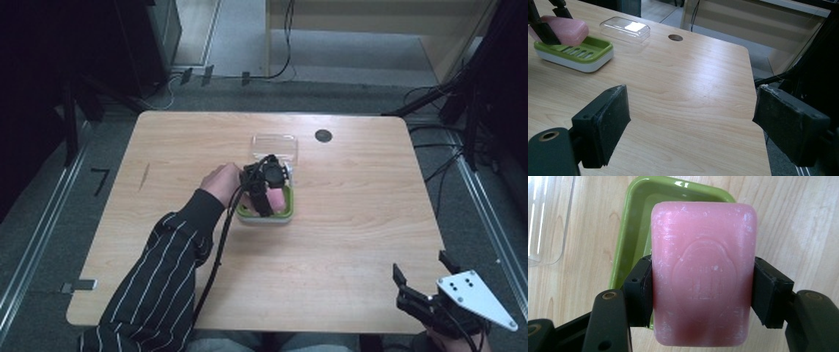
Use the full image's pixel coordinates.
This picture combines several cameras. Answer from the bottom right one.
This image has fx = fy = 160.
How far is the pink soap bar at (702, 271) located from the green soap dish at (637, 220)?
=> Around 0.095 m, point to point.
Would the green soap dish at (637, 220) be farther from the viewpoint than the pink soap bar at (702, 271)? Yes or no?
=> yes
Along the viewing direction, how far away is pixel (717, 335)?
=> It's 0.072 m away.
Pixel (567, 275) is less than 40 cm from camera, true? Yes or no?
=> yes
